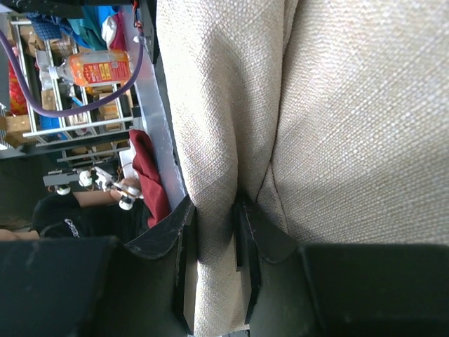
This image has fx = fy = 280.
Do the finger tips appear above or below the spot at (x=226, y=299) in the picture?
The finger tips appear above the spot at (x=226, y=299) in the picture.
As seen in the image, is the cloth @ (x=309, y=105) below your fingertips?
No.
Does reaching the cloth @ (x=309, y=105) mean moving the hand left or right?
Confirmed: right.
